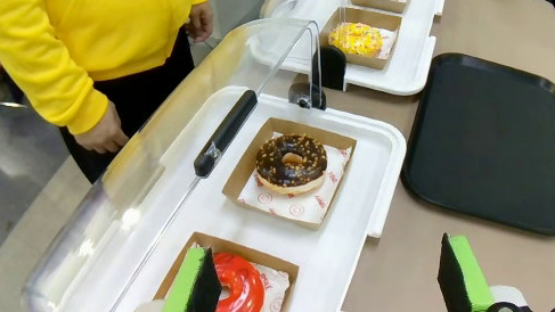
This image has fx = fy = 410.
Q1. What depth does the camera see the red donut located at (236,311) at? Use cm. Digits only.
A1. 38.4

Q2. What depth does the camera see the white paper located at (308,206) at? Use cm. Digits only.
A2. 50.7

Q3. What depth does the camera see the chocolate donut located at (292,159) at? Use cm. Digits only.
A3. 53.1

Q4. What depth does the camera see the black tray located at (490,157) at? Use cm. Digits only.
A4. 55.9

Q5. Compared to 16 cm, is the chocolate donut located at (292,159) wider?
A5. No

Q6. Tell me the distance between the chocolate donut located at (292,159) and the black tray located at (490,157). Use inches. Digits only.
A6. 11.5

